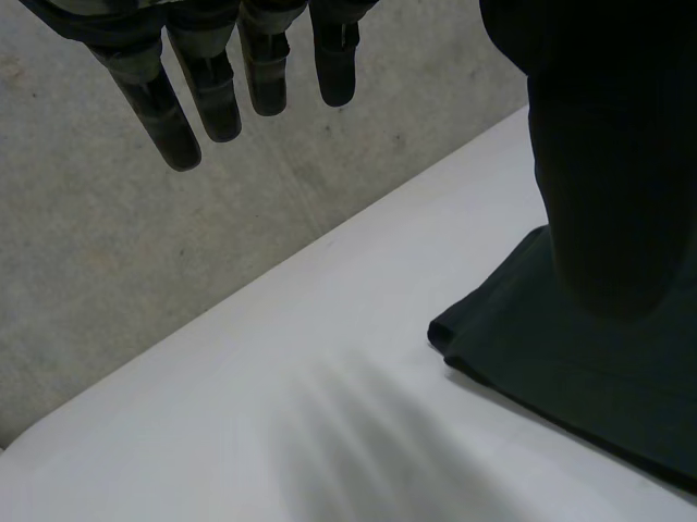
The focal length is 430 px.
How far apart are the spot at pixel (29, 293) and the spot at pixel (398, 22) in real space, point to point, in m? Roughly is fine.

About 0.71 m

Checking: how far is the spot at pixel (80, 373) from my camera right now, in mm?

About 636 mm

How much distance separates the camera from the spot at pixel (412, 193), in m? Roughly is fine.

About 0.72 m

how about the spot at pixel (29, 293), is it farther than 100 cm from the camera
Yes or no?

No

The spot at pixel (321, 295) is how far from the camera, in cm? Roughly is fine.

About 55 cm

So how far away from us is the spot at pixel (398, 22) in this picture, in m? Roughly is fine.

About 0.73 m

